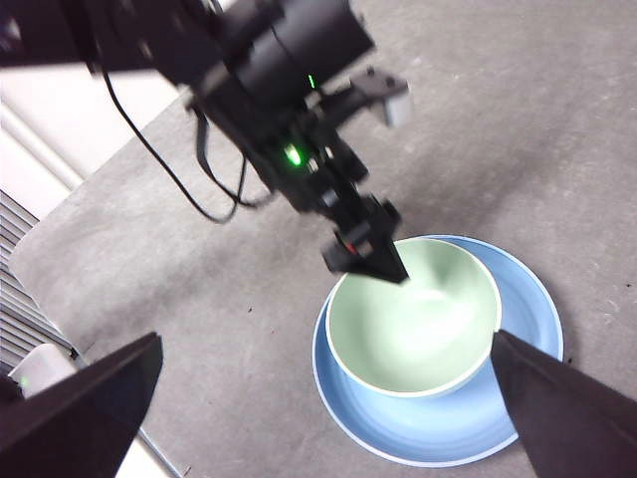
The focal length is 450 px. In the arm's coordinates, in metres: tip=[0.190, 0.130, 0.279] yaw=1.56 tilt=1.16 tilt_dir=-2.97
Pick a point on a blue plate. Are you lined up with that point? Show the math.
Blue plate: at (461, 427)
Going straight down, the gripper lands: below the picture
Offset right in the picture ≈ 0.007 m
Offset up in the picture ≈ 0.065 m
Picture right, in the arm's axes = (cos(yaw), sin(yaw)) = (cos(1.56), sin(1.56)) = (0.011, 1.000)
Picture up, in the arm's axes = (-sin(yaw), cos(yaw)) = (-1.000, 0.011)
Move = offset right × picture right + offset up × picture up = 0.007 × (0.011, 1.000) + 0.065 × (-1.000, 0.011) = (-0.065, 0.008) m
Target = tip + move = (0.190, 0.130) + (-0.065, 0.008) = (0.125, 0.138) m
Length of the move = √((-0.065)² + 0.008²) = 0.065 m
Lined up (within 0.02 m)? 0.065 ≥ 0.02, so no
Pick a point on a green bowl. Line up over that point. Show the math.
Green bowl: at (414, 338)
Going straight down, the gripper lands: below the picture
Offset right in the picture ≈ -0.016 m
Offset up in the picture ≈ 0.142 m
Picture right, in the arm's axes = (cos(yaw), sin(yaw)) = (cos(1.56), sin(1.56)) = (0.011, 1.000)
Picture up, in the arm's axes = (-sin(yaw), cos(yaw)) = (-1.000, 0.011)
Move = offset right × picture right + offset up × picture up = -0.016 × (0.011, 1.000) + 0.142 × (-1.000, 0.011) = (-0.142, -0.014) m
Target = tip + move = (0.190, 0.130) + (-0.142, -0.014) = (0.048, 0.116) m
Length of the move = √((-0.142)² + (-0.014)²) = 0.143 m
Lined up before moving (within 0.02 m)? 0.143 ≥ 0.02, so no
